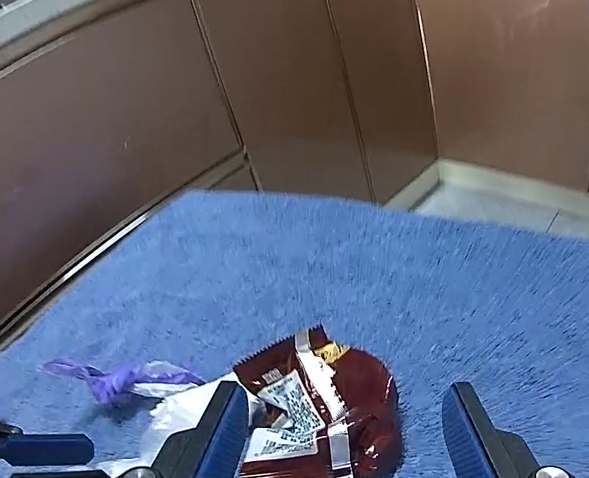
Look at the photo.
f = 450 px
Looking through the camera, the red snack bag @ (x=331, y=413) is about 0.234 m away.
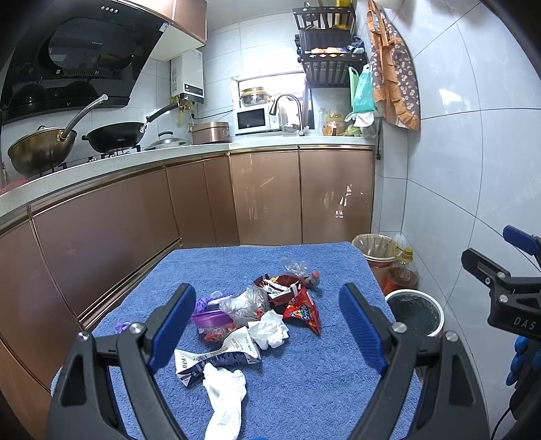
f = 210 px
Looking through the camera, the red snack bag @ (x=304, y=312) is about 0.319 m away.
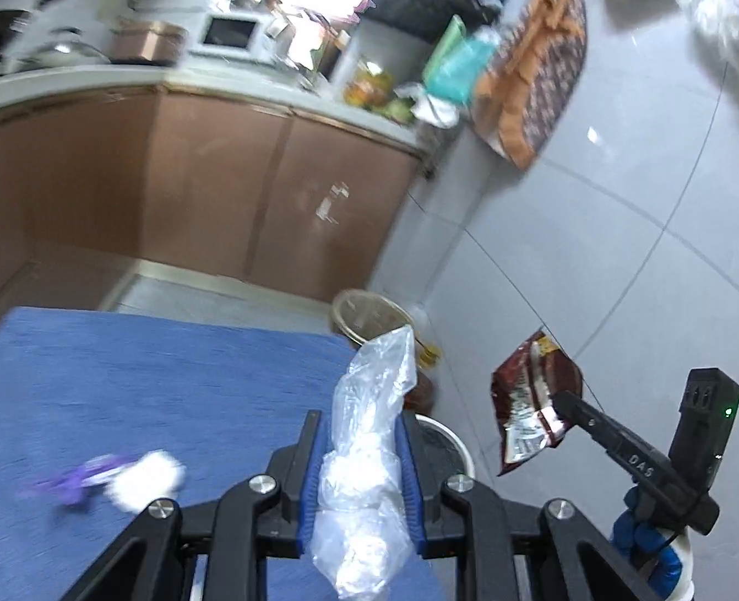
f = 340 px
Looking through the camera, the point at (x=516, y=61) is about 0.633 m away.
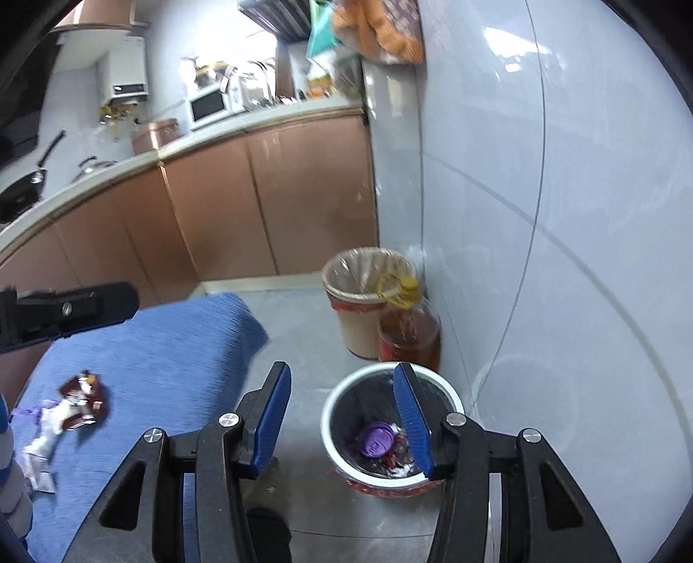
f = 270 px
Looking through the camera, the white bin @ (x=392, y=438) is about 0.521 m away.
